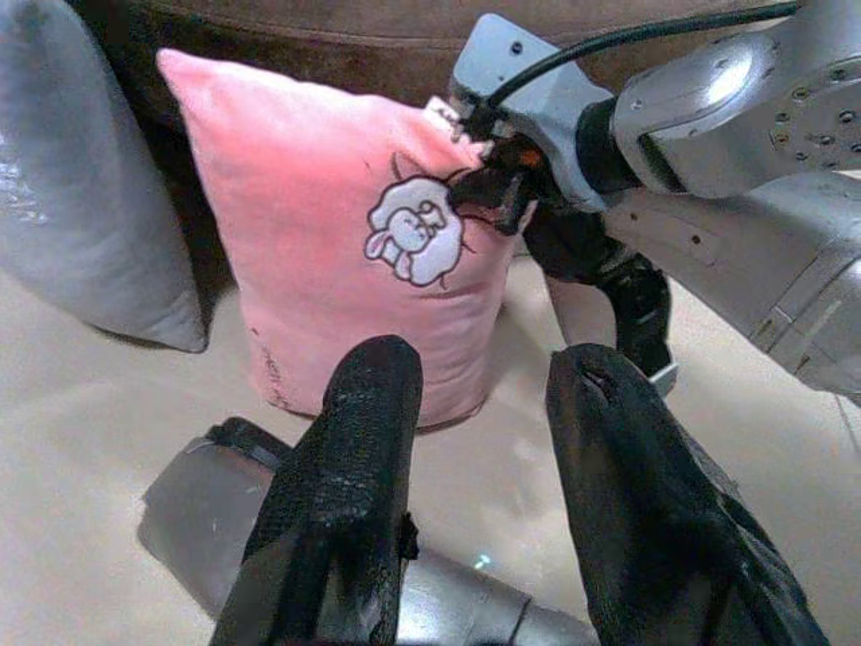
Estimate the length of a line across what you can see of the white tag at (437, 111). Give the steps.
True size ≈ 2.4 cm
Edges: (426, 104), (455, 123)
Size in the image = sqrt((455 - 426)^2 + (123 - 104)^2) = 35 px
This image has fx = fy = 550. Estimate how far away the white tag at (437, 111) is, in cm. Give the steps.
Distance from the camera = focal length * true size / size in the image = 550 * 2.4 / 35 = 37.7 cm
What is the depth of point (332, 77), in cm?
44.4
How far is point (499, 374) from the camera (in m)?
0.670
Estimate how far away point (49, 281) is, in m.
0.543
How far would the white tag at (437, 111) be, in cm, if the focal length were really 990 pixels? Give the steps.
Distance from the camera = focal length * true size / size in the image = 990 * 2.4 / 35 = 67.9 cm
